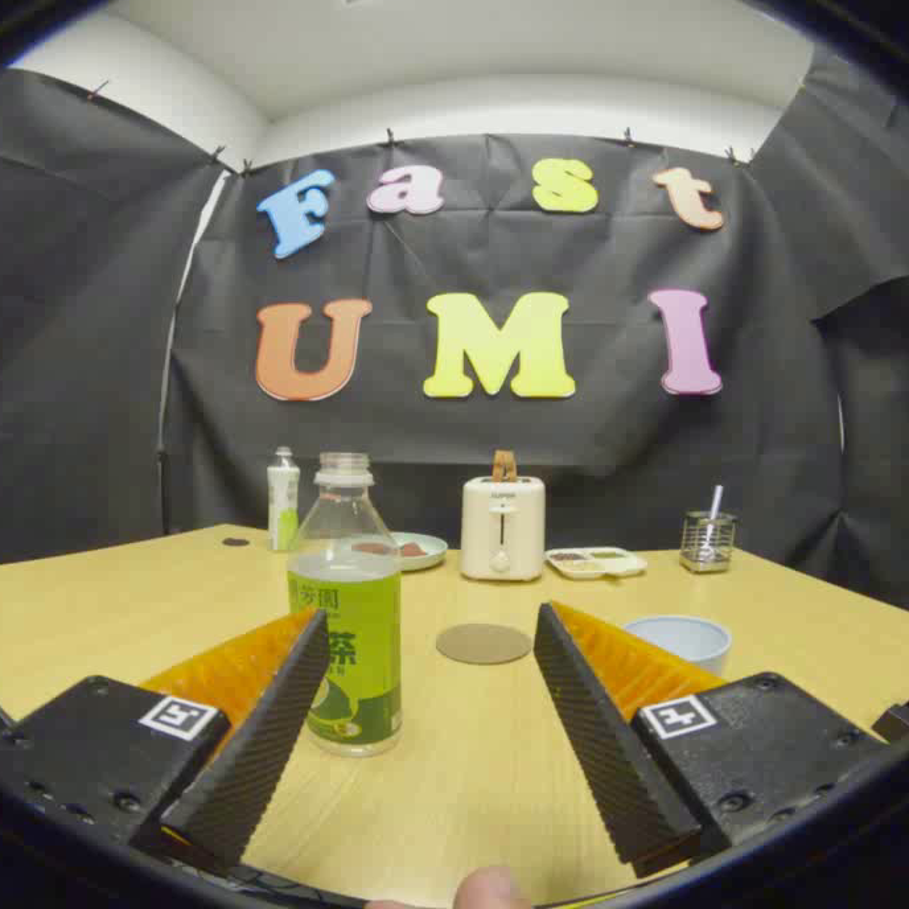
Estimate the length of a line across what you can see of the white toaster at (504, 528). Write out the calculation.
Real size ~ 11.7 cm
Opposite edges: (462, 527), (544, 529)
Apparent size = sqrt((544 - 462)**2 + (529 - 527)**2) = 82 px
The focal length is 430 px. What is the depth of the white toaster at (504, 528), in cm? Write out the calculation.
Depth = focal length * real size / apparent size = 430 * 11.7 / 82 = 61.4 cm
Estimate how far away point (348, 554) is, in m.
0.18
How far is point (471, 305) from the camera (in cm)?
93.5
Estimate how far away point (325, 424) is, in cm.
93.4
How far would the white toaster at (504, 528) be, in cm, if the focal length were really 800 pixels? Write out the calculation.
Depth = focal length * real size / apparent size = 800 * 11.7 / 82 = 114.1 cm
